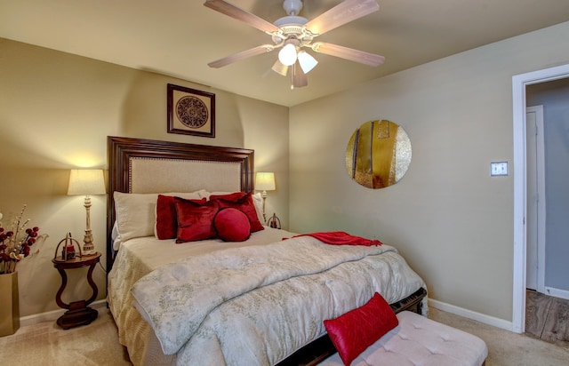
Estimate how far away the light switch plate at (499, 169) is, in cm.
240.4
